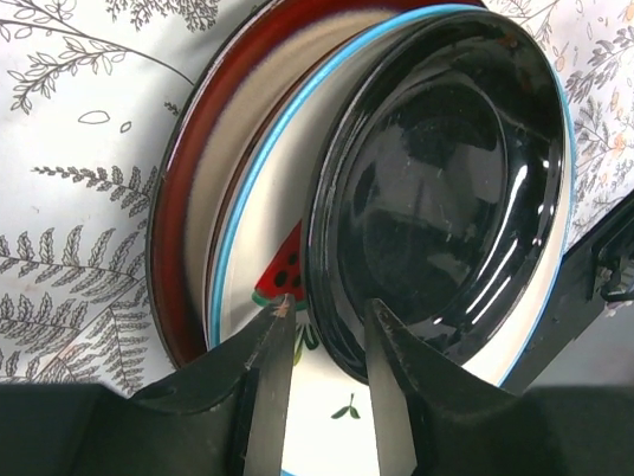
Weighing the surface at 509,60 against the surface at 565,231 for camera distance, the nearer is the surface at 509,60.
The range from the camera to the surface at 357,375 is 17 cm.
Of the surface at 267,409 and the surface at 345,338, the more distant from the viewpoint is the surface at 345,338.
The surface at 46,339 and the surface at 357,375 sit about 11 cm from each other.
The distance between the lens and the surface at 46,339 is 15 cm.
The distance from the camera to the surface at 305,190 is 16 cm.
The distance of the surface at 565,231 from the surface at 345,338 is about 15 cm.
